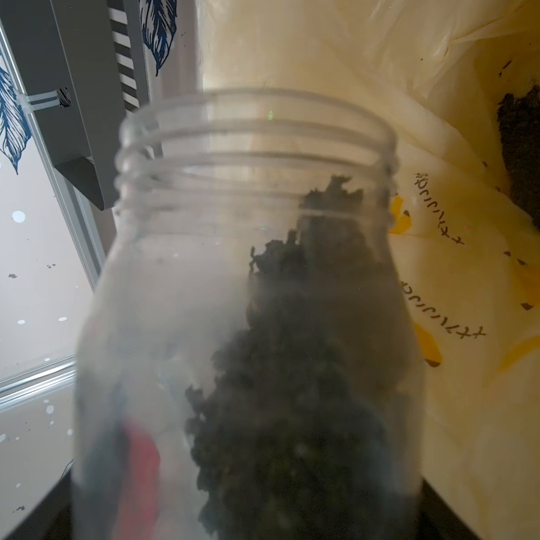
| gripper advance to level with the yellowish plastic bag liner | 4.6 inches |
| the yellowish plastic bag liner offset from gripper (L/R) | 7.7 inches to the right |
